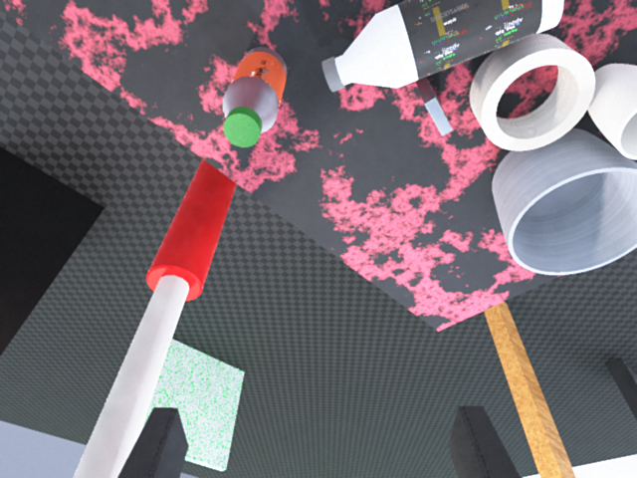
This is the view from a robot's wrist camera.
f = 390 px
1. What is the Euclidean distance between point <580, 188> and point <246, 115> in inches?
17.2
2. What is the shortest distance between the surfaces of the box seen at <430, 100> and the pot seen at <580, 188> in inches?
4.0
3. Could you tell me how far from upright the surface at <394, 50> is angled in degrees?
73
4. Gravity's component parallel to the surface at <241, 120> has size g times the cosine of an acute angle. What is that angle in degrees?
90
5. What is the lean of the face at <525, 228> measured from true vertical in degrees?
7
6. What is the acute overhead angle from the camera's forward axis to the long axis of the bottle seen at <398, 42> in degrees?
65
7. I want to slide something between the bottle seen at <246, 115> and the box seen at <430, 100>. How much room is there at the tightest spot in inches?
5.4
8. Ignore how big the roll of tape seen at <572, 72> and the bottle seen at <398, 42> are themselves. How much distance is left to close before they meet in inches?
0.5
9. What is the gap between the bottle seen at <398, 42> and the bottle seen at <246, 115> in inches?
1.6
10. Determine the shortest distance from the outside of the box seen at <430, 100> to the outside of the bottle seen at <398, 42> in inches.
0.6
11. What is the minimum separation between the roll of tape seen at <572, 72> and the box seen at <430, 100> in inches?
1.2
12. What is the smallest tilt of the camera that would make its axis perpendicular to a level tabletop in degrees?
43
